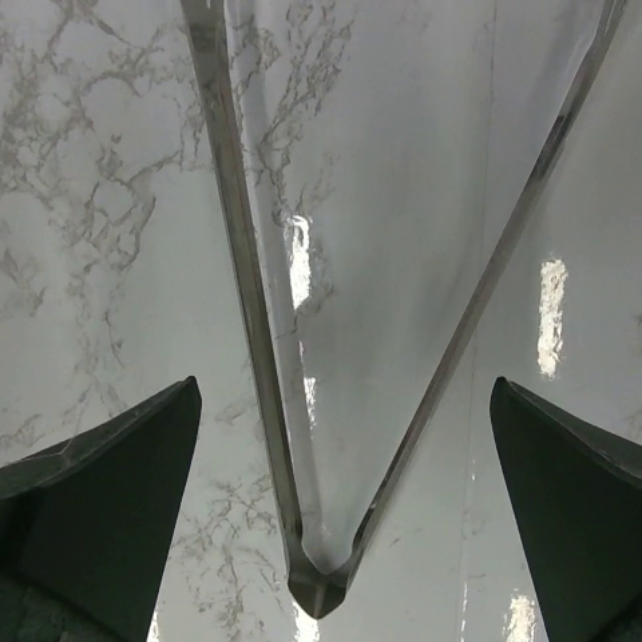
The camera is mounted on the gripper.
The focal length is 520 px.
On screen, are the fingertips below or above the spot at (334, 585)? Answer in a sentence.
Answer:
The fingertips appear above the spot at (334, 585) in the image.
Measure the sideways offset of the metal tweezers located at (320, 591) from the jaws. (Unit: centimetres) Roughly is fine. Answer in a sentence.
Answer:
My estimate is 1 centimeter left.
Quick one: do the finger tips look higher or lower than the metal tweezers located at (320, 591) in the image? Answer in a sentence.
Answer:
The finger tips are higher in the image.
